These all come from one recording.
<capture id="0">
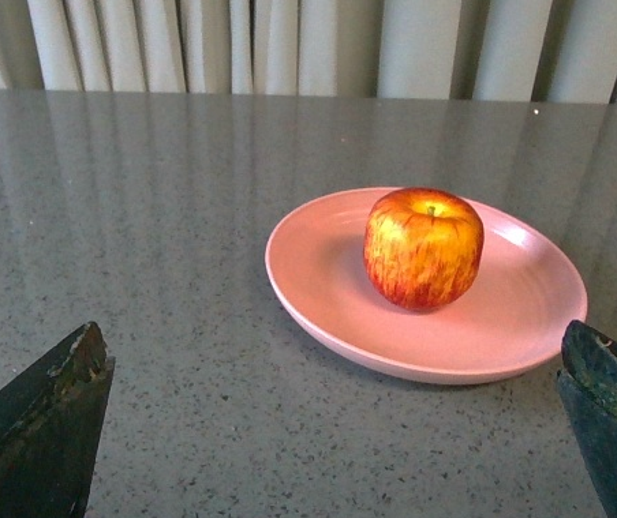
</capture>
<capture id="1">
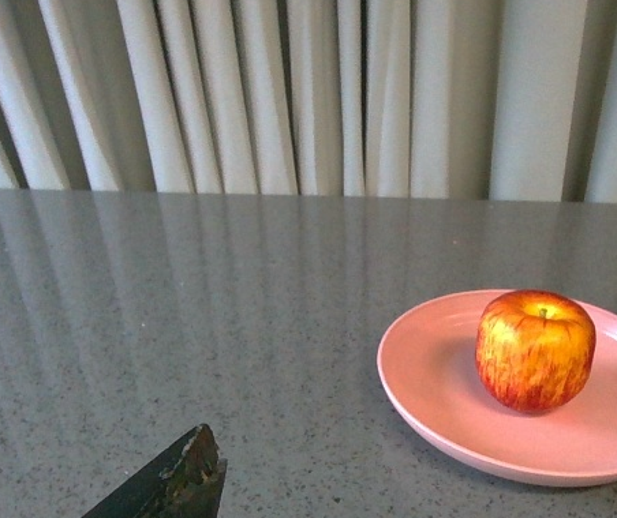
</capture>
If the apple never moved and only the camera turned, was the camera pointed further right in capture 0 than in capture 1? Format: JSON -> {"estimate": "yes"}
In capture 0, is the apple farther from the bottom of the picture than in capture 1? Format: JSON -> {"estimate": "yes"}
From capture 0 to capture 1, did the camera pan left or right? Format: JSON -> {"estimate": "left"}
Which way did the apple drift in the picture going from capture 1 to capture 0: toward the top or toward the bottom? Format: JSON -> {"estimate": "toward the top"}
